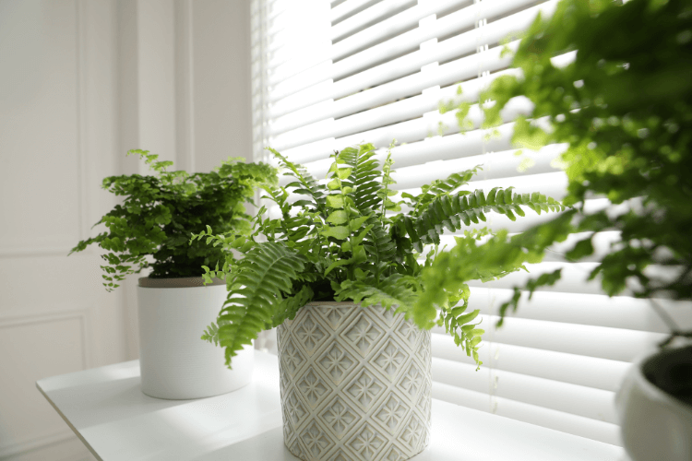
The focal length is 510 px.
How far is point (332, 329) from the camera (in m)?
0.445
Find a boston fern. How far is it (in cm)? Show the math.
Pixel: (357, 249)
Edge pixels: (205, 277), (562, 207)
Apparent span = √((562 - 205)² + (277 - 207)²) = 364 px
Physical span ≈ 33.3 cm
Distance from the camera = focal length × physical span / apparent span = 510 × 33.3 / 364 = 46.7 cm
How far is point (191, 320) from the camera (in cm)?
64.4
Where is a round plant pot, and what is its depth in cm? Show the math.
Pixel: (184, 341)
Edge pixels: (158, 278), (208, 395)
Apparent span = √((208 - 158)² + (395 - 278)²) = 127 px
Physical span ≈ 16.3 cm
Distance from the camera = focal length × physical span / apparent span = 510 × 16.3 / 127 = 65.5 cm
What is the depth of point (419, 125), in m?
0.746
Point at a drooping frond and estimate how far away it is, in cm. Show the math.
Pixel: (470, 211)
Edge pixels: (399, 228), (556, 200)
Apparent span = √((556 - 399)² + (228 - 200)²) = 159 px
Physical span ≈ 14.2 cm
Distance from the camera = focal length × physical span / apparent span = 510 × 14.2 / 159 = 45.5 cm
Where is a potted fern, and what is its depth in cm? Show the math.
Pixel: (177, 268)
Edge pixels: (170, 161), (181, 397)
Apparent span = √((181 - 170)² + (397 - 161)²) = 236 px
Physical span ≈ 30.8 cm
Distance from the camera = focal length × physical span / apparent span = 510 × 30.8 / 236 = 66.6 cm
